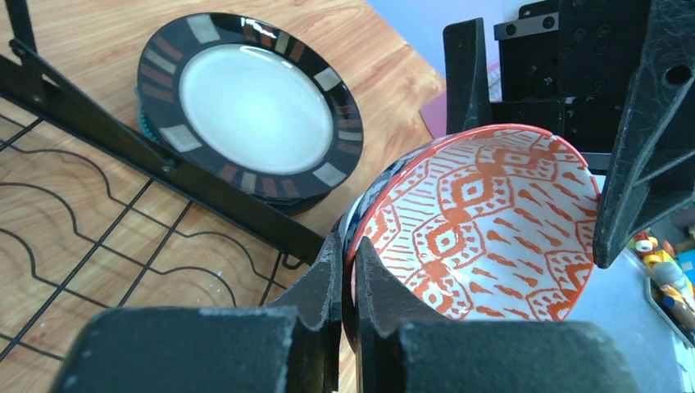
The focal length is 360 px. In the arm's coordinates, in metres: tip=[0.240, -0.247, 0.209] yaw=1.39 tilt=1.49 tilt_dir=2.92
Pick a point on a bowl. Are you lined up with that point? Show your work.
Bowl: pixel (474, 216)
Where the gripper would land, going straight down: (238, 335)
Gap right in the image ≈ 0.063 m
Gap up in the image ≈ 0.024 m
Image right, in the arm's axes = (cos(yaw), sin(yaw)) = (cos(1.39), sin(1.39)) = (0.180, 0.984)
Image up, in the arm's axes = (-sin(yaw), cos(yaw)) = (-0.984, 0.180)
Move = gap right × image right + gap up × image up = 0.063 × (0.180, 0.984) + 0.024 × (-0.984, 0.180) = (-0.012, 0.066) m
New position = tip + move = (0.240, -0.247) + (-0.012, 0.066) = (0.228, -0.181) m
Distance to move = √((-0.012)² + 0.066²) = 0.067 m
Lined up (within 0.02 m)? 0.067 ≥ 0.02, so no
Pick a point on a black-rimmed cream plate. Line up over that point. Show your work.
Black-rimmed cream plate: pixel (249, 106)
Where the gripper would land, going straight down: (238, 335)
Gap right in the image ≈ -0.039 m, after correcting for the viewing angle (in raw pixels, the point is right of the landing spot)
Gap up in the image ≈ 0.208 m
Image right, in the arm's axes = (cos(yaw), sin(yaw)) = (cos(1.39), sin(1.39)) = (0.180, 0.984)
Image up, in the arm's axes = (-sin(yaw), cos(yaw)) = (-0.984, 0.180)
Move = gap right × image right + gap up × image up = -0.039 × (0.180, 0.984) + 0.208 × (-0.984, 0.180) = (-0.212, -0.001) m
New position = tip + move = (0.240, -0.247) + (-0.212, -0.001) = (0.028, -0.248) m
Distance to move = √((-0.212)² + (-0.001)²) = 0.212 m
Lined up before the move (within 0.02 m)? 0.212 ≥ 0.02, so no
